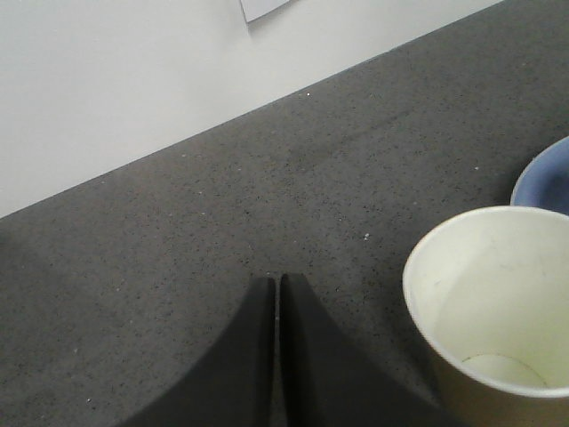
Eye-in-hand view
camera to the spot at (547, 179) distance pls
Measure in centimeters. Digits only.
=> 33.7
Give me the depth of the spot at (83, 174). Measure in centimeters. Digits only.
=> 57.3
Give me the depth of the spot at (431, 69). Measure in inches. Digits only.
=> 20.8
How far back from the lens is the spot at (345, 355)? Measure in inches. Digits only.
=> 3.1
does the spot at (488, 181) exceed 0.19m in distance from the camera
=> Yes
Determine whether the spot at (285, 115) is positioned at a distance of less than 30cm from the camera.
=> No
